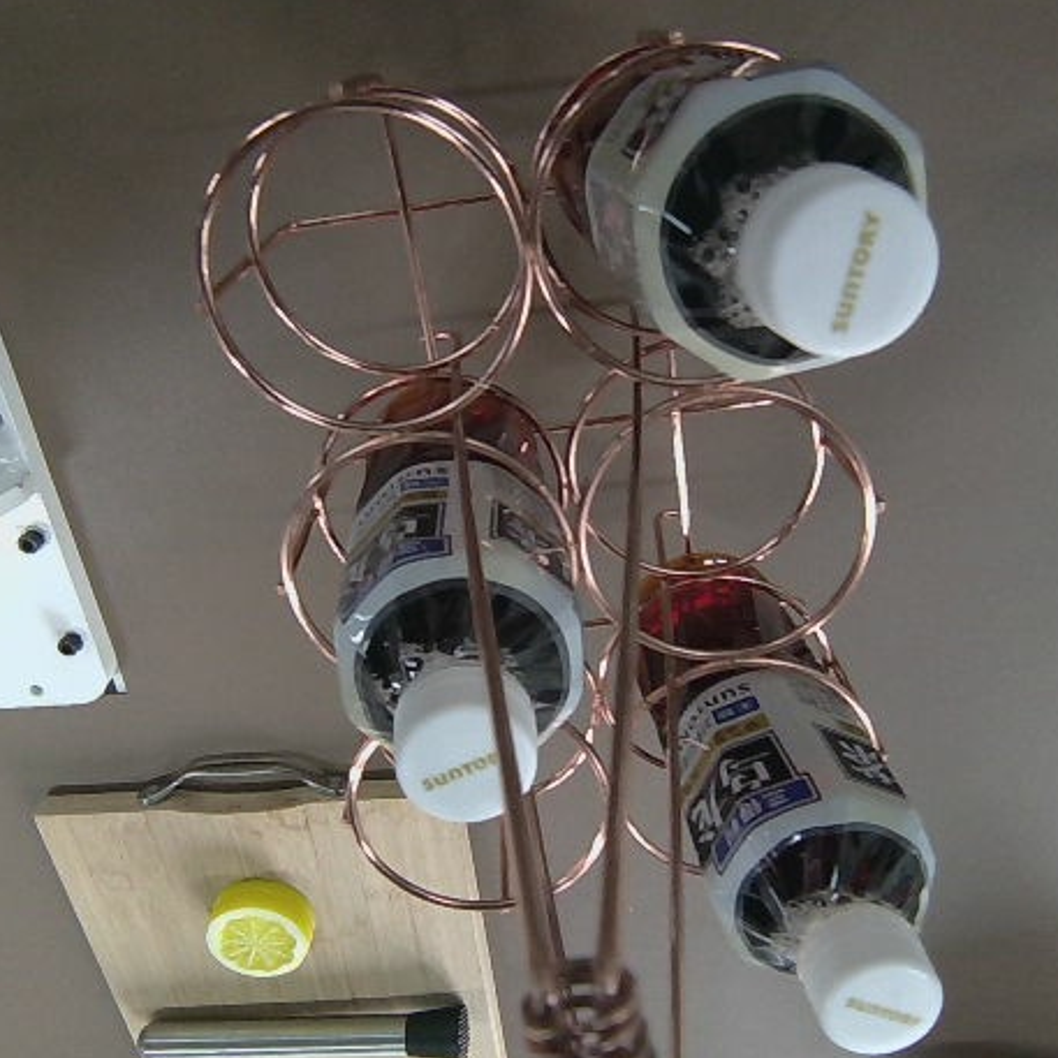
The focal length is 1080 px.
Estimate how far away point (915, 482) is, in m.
0.491
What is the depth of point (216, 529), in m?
0.516
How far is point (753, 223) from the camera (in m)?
0.218
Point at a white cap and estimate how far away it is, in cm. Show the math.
Location: (839, 244)
Opposite edges: (755, 211), (923, 309)
Size in the image = √((923 - 755)² + (309 - 211)²) = 194 px
Real size ≈ 3.9 cm
Distance = focal length · real size / size in the image = 1080 · 3.9 / 194 = 21.7 cm
